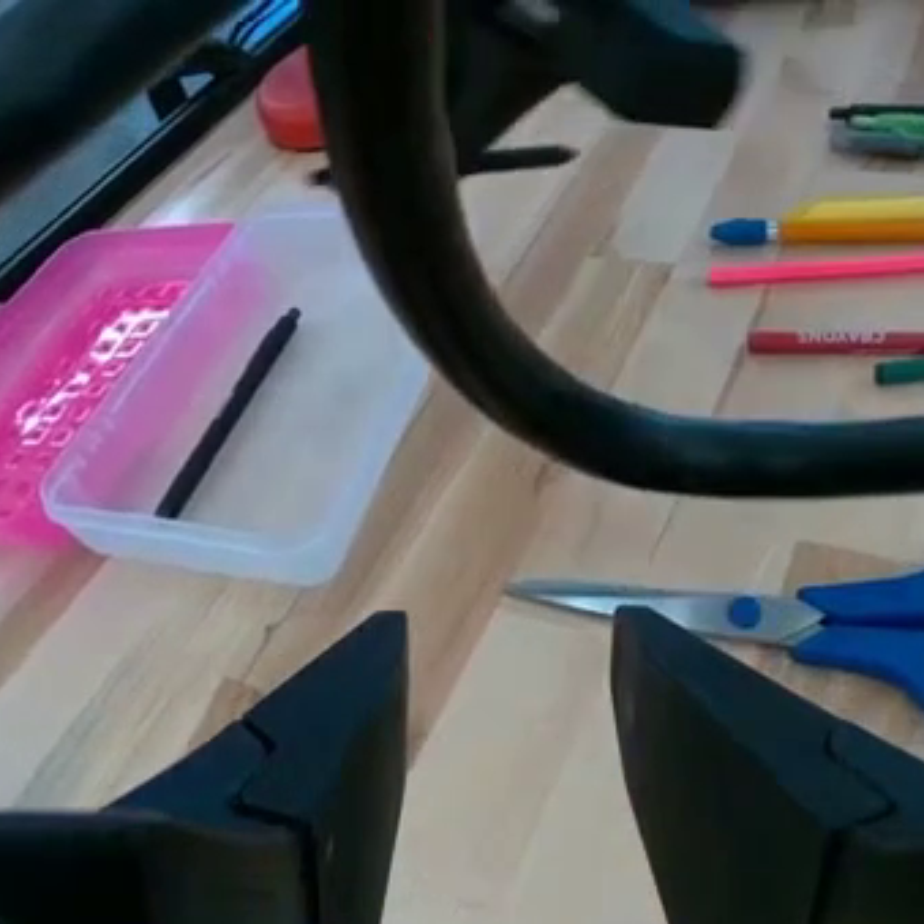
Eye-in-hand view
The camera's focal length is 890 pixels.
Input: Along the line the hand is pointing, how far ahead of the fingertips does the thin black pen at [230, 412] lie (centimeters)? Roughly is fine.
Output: 30 cm.
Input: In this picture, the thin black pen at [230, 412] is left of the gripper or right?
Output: Left.
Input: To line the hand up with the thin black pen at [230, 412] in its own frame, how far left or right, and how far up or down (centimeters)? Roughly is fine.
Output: 10 cm left; 5 cm down.
